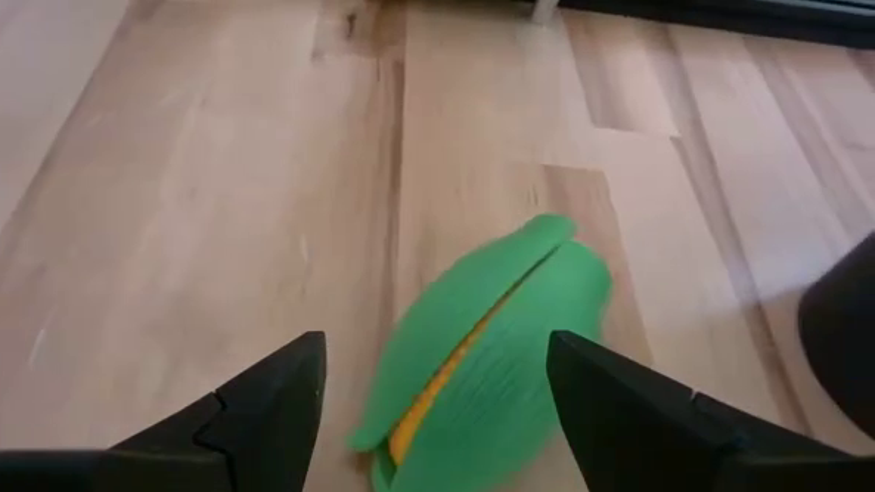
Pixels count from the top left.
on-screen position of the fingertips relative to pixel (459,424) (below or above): above
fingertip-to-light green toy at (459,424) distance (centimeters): 3
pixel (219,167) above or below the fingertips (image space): above
